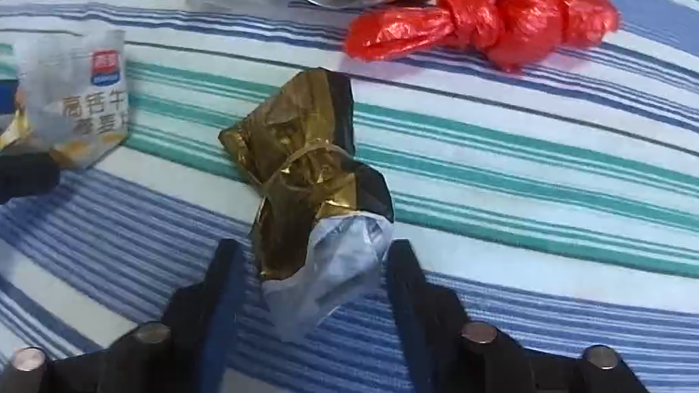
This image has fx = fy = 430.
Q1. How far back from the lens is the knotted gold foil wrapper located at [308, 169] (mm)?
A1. 112 mm

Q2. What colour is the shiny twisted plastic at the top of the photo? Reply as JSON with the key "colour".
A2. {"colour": "red"}

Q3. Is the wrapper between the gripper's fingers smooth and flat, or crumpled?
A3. It is crumpled and pinched in around its middle.

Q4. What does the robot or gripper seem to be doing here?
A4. It seems to be reaching to pick up a crumpled wrapper from the striped cloth, perhaps to clear away litter.

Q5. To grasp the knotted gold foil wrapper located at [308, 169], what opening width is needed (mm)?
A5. 37 mm

